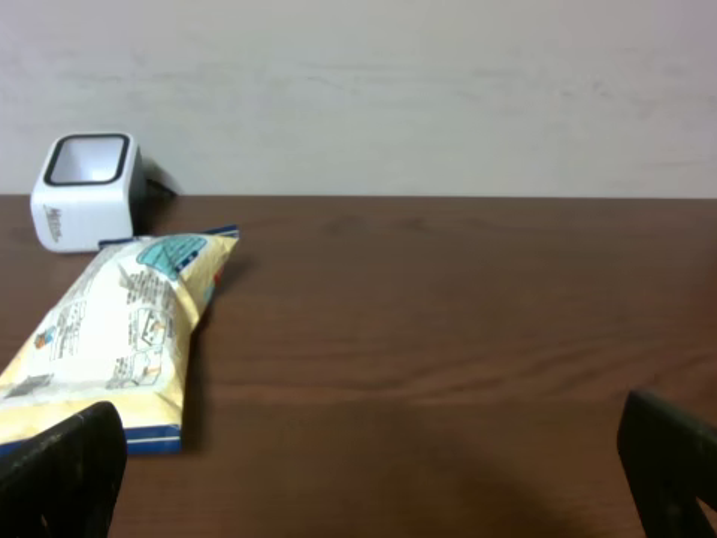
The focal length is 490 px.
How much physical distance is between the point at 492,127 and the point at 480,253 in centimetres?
18.0

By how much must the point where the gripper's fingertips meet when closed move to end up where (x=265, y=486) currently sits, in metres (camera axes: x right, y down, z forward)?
(-0.052, 0.085, 0.171)

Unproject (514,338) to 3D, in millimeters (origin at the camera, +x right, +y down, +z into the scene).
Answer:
(122, 54, 378)

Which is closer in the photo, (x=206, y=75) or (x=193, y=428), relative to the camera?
(x=193, y=428)

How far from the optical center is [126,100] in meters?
0.546

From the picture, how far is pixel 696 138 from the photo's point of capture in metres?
0.598

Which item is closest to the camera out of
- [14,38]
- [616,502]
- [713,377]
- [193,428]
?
[616,502]

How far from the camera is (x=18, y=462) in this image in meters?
0.071

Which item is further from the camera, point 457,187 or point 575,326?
point 457,187

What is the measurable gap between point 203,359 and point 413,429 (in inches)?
6.25

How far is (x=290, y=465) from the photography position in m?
0.278

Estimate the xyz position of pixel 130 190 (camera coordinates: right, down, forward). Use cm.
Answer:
(-22.7, -7.8, 48.3)

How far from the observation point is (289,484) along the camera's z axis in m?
0.267

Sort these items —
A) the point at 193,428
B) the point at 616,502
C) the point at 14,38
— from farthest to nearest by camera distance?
the point at 14,38
the point at 193,428
the point at 616,502

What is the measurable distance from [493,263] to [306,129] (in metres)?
0.268

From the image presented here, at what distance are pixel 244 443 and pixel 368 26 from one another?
43.6 cm

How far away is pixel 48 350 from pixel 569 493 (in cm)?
32.9

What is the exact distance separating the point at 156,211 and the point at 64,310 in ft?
0.836

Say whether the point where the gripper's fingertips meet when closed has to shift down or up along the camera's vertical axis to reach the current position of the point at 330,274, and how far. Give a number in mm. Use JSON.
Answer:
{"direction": "up", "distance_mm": 30}

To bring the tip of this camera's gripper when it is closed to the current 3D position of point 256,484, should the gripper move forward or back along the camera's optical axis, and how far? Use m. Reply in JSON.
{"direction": "forward", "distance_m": 0.172}

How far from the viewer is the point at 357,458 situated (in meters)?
0.283

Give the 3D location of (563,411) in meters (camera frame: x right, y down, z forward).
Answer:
(0.135, 0.093, 0.315)

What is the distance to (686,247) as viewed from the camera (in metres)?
0.516

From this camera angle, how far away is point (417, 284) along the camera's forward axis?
0.442m

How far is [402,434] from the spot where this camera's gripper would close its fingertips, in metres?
0.215

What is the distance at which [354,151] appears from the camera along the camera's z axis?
587mm

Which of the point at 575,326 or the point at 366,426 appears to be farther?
the point at 575,326
